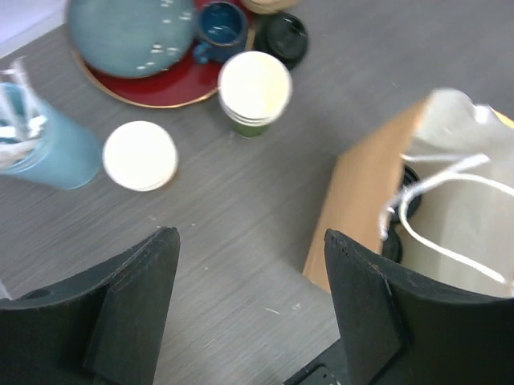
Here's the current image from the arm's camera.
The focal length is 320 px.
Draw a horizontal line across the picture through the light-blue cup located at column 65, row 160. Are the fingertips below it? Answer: yes
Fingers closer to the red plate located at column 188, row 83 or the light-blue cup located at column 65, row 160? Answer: the light-blue cup
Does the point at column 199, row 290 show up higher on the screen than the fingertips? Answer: no
